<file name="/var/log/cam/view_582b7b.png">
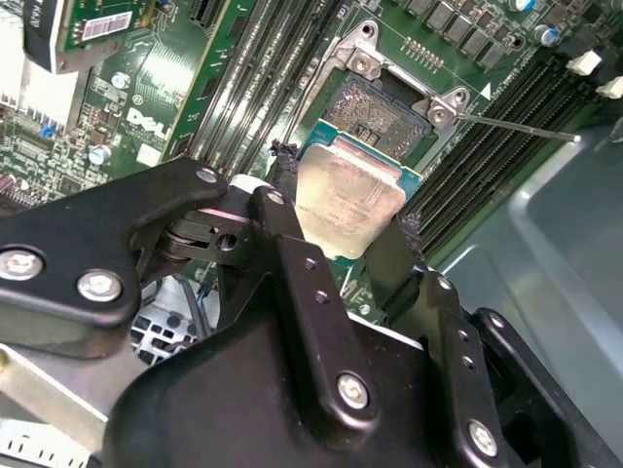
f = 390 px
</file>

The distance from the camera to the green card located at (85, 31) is 125mm.
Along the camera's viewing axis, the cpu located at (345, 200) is 146mm out.
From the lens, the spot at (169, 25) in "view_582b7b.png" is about 178mm away.
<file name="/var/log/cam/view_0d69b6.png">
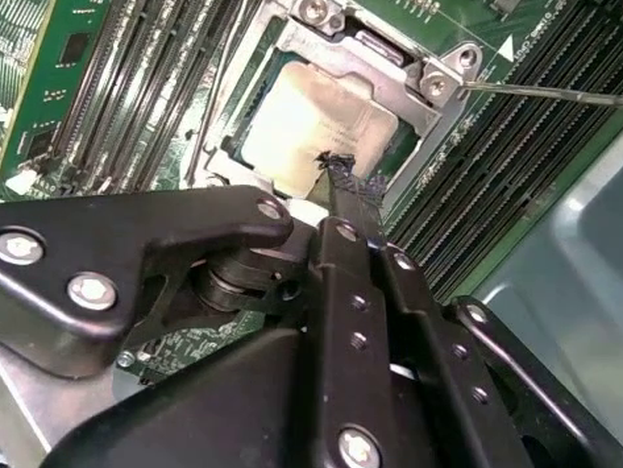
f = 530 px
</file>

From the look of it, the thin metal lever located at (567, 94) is 126mm from the camera.
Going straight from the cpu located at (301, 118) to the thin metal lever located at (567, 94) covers 80mm.
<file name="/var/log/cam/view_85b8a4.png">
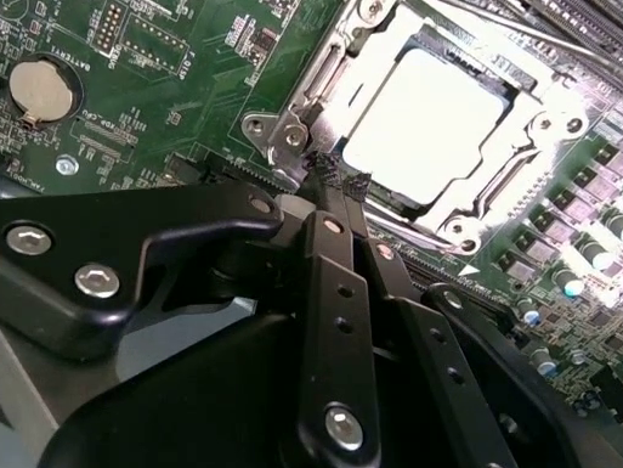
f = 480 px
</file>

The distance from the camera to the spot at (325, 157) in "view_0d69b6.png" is 175mm.
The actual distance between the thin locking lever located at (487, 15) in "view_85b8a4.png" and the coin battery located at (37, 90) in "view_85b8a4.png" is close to 143mm.
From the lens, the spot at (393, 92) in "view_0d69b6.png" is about 168mm away.
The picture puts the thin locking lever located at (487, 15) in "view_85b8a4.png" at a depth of 147mm.
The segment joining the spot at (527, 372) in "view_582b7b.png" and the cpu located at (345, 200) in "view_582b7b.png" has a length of 80mm.
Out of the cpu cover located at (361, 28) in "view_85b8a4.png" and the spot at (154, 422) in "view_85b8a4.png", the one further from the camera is the cpu cover located at (361, 28) in "view_85b8a4.png".
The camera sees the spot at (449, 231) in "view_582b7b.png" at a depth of 233mm.
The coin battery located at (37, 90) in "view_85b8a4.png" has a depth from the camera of 149mm.
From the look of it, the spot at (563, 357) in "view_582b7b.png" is 153mm from the camera.
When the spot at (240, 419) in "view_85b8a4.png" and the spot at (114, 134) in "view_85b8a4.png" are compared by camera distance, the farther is the spot at (114, 134) in "view_85b8a4.png".
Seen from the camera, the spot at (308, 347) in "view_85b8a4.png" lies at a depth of 74mm.
